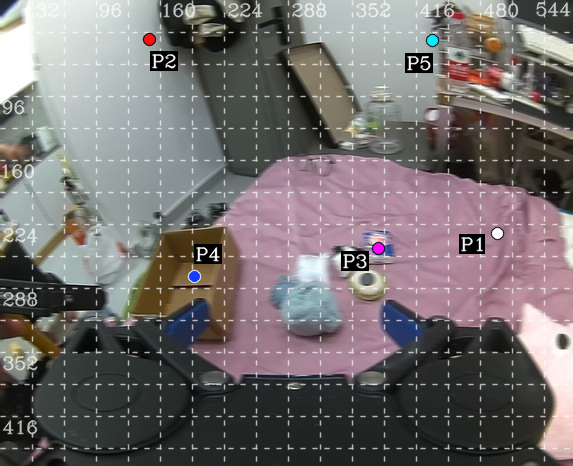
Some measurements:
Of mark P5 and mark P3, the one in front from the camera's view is mark P3.
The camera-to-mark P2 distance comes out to 103.6 cm.
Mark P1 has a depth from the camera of 45.5 cm.
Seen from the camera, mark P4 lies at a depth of 54.5 cm.
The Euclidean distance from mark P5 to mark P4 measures 116.5 cm.
